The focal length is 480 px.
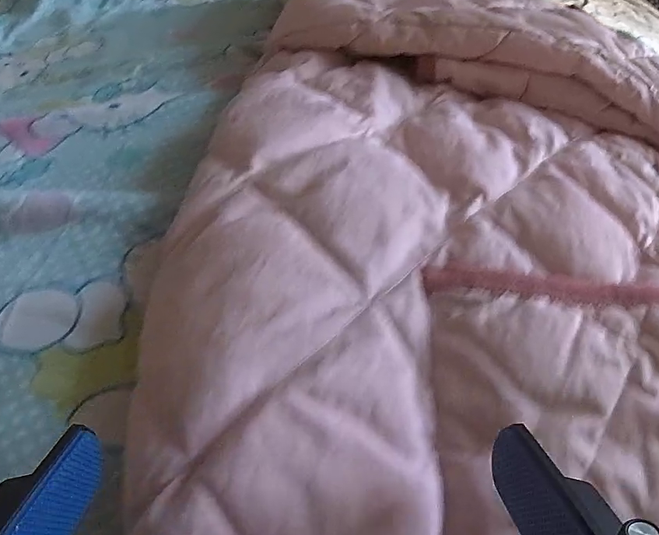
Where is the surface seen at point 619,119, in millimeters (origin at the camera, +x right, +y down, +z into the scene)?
(207, -107, 284)

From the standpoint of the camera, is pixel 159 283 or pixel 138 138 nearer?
pixel 159 283

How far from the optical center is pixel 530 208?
0.634ft

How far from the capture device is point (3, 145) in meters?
0.225

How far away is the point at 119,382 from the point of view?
5.80 inches

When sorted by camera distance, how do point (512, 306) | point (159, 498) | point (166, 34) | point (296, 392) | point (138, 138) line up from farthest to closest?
point (166, 34) → point (138, 138) → point (512, 306) → point (296, 392) → point (159, 498)

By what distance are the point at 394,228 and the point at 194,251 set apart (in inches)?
2.75

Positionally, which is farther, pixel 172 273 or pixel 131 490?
pixel 172 273

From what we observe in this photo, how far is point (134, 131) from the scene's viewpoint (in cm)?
24.5

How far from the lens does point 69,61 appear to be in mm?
316

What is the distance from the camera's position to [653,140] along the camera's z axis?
0.289 metres

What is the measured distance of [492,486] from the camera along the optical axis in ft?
0.392

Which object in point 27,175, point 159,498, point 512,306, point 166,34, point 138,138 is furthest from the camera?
point 166,34

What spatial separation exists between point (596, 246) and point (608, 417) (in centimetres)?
8.0

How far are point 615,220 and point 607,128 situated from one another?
12.8 centimetres

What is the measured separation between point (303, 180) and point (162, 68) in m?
0.192

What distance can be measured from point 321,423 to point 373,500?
0.079 ft

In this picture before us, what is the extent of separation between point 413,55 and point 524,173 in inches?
4.39

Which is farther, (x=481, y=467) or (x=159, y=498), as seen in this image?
(x=481, y=467)

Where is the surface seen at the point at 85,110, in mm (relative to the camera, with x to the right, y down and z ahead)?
(-140, -94, 244)

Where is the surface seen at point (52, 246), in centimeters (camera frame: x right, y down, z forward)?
(-11.4, -1.1, 17.6)

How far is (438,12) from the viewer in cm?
26.8

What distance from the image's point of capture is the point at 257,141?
193 mm
